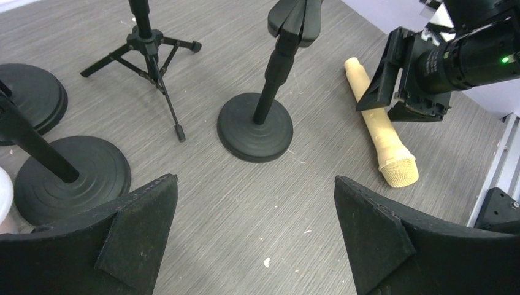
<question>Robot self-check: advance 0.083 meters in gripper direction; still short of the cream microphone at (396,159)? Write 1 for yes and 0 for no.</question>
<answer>1</answer>
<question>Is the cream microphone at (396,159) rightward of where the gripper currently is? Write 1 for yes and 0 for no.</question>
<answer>1</answer>
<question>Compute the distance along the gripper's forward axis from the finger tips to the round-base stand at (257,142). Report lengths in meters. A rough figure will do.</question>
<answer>approximately 0.15 meters</answer>
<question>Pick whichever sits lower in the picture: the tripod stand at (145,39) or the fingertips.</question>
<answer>the fingertips</answer>
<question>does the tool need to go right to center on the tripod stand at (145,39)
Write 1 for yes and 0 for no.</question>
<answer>0</answer>
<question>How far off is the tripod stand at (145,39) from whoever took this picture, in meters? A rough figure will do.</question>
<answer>approximately 0.30 meters</answer>
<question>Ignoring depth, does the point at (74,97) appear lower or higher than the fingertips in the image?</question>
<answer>higher</answer>
